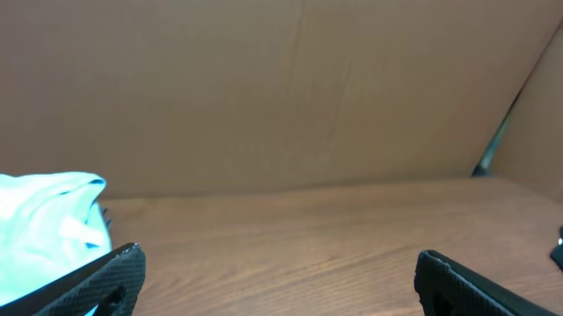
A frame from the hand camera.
Could you tell me how far to the left or right the garment at (54, 231) is from the fingers? Tell me briefly.
About 25.3cm left, I think.

Going 8.3cm along the direction the fingers point: short of the garment at (54, 231) still? Answer yes or no.
Yes

